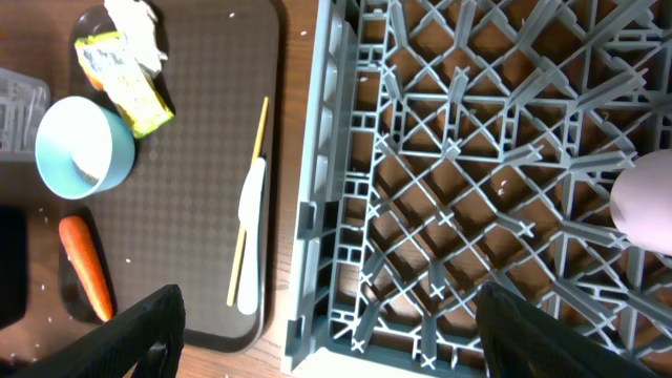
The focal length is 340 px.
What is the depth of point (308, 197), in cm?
26.8
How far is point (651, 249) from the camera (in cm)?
23.9
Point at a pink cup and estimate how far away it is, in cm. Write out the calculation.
Position in the image: (646, 200)
Edges: (641, 156), (641, 247)
Size in pixels = 247 - 156 = 91 px
Real size: about 6.5 cm
Depth = focal length * real size / size in pixels = 340 * 6.5 / 91 = 24.3 cm
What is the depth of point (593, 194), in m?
0.290
